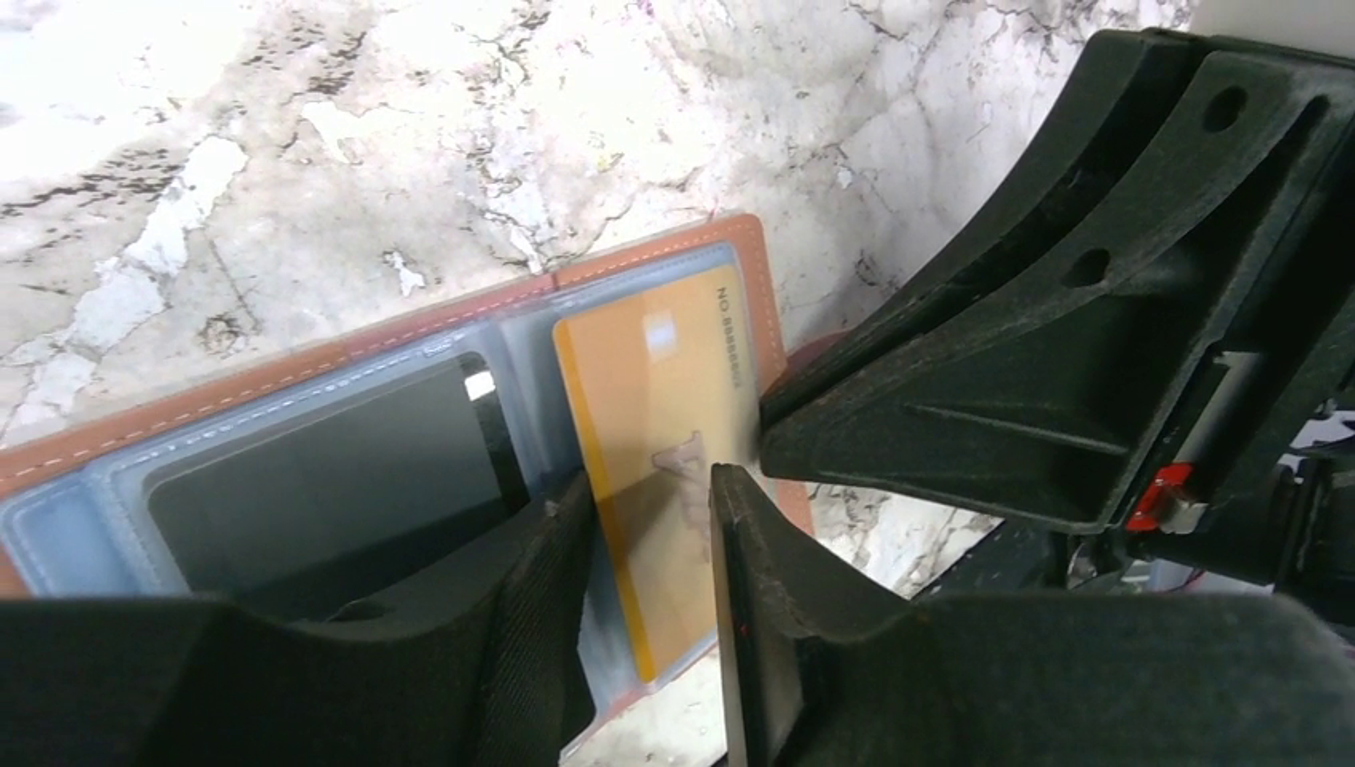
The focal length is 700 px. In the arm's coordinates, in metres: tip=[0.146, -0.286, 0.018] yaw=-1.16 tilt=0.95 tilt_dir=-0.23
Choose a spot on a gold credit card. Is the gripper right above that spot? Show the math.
Gold credit card: pixel (655, 352)
Going straight down, the gripper lands at: (629, 470)
Gap right in the picture: about 0.008 m
Gap up in the picture: about 0.026 m
Picture right, in the arm's axes = (cos(yaw), sin(yaw)) = (cos(-1.16), sin(-1.16)) = (0.399, -0.917)
Picture up, in the arm's axes = (-sin(yaw), cos(yaw)) = (0.917, 0.399)
Move = gap right * picture right + gap up * picture up = 0.008 * (0.399, -0.917) + 0.026 * (0.917, 0.399) = (0.027, 0.003) m
New position = tip + move = (0.146, -0.286) + (0.027, 0.003) = (0.173, -0.283) m
Distance to move = sqrt(0.027^2 + 0.003^2) = 0.027 m
Lined up (within 0.02 m)? 0.027 >= 0.02, so no
